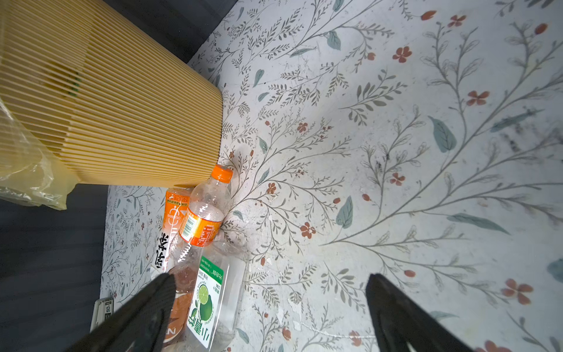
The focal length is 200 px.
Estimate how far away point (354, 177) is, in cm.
21.7
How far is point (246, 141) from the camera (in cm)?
33.0
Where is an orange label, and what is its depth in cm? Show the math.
Pixel: (198, 230)
Opposite edges: (181, 223), (214, 236)
Span in the image = √((214 − 181)² + (236 − 223)²) = 35 px
True span ≈ 5.1 cm
Depth = focal length × true span ÷ span in the image = 200 × 5.1 ÷ 35 = 29.1 cm
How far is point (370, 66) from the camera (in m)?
0.227
